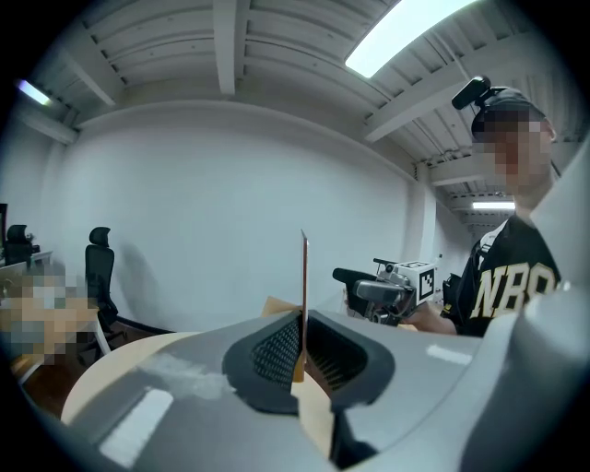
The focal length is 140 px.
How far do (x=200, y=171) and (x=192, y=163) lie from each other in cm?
12.5

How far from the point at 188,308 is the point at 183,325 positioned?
0.254 m

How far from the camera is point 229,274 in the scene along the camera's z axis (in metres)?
1.235

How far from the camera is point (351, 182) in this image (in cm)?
153.8

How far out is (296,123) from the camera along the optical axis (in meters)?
1.250

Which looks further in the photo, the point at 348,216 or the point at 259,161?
the point at 348,216

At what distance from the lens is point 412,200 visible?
1915 millimetres

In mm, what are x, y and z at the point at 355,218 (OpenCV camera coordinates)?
(683, -250, 1601)

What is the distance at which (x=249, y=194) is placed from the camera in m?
1.217

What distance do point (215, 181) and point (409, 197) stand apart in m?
2.723

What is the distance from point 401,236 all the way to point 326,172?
1.552 m

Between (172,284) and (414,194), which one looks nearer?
(172,284)

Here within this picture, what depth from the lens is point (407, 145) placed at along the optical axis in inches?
59.71

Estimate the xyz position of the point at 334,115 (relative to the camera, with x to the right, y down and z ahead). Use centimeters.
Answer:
(40.5, -141.5, 125.4)

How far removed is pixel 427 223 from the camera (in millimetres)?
1779

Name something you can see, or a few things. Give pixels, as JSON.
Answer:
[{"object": "card stand", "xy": [305, 277]}]

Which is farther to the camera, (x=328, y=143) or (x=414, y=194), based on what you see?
(x=414, y=194)

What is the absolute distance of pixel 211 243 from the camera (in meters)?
1.157
